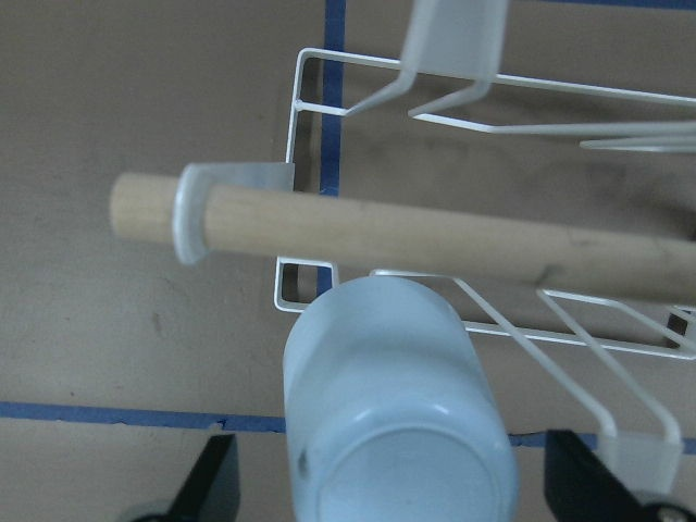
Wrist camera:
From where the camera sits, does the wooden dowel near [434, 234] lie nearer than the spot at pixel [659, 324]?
Yes
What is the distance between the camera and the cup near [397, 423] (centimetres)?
Approximately 11.9 centimetres
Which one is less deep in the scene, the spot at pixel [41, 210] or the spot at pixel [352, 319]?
The spot at pixel [352, 319]
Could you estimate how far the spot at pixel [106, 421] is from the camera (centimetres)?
Approximately 29.2 centimetres
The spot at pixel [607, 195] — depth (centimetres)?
Approximately 26.3 centimetres
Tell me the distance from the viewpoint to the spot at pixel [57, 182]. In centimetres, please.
Approximately 26.8 centimetres
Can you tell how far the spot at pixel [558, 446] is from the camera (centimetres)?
Approximately 13.5 centimetres
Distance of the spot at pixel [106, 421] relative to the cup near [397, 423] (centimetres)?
Approximately 23.7 centimetres
